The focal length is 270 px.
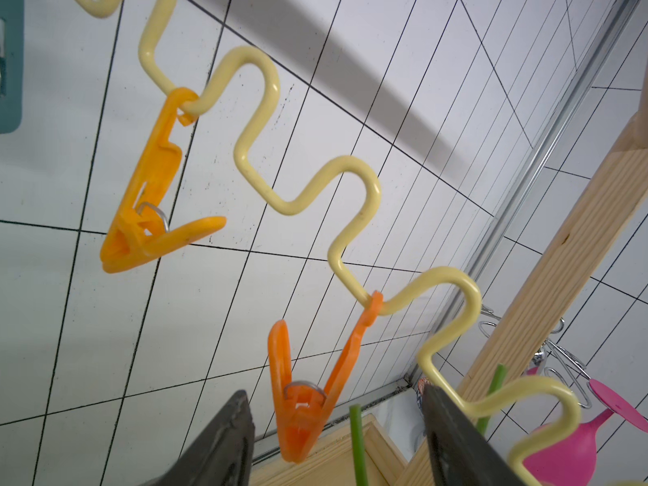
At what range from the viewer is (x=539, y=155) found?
58.5 centimetres

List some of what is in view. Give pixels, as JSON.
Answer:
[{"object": "orange clip", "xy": [299, 416]}]

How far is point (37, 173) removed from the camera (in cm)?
16.9

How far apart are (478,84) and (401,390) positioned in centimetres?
63.5

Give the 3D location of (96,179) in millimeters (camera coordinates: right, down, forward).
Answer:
(-153, -40, 187)

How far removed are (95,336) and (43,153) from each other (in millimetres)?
141

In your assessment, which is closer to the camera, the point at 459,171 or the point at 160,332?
the point at 160,332

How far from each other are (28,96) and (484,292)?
2.507ft

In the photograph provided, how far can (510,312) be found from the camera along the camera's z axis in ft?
1.08

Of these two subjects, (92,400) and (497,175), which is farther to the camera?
(497,175)

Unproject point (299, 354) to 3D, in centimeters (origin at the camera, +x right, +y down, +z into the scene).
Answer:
(-3.7, 15.9, 41.5)

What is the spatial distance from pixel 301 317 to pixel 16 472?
0.28 meters

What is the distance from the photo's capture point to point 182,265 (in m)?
0.25

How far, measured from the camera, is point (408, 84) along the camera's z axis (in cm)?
30.6

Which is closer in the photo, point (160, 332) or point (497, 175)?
point (160, 332)

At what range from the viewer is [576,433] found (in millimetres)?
387

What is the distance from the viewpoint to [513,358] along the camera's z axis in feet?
1.05

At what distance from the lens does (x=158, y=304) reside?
251 millimetres
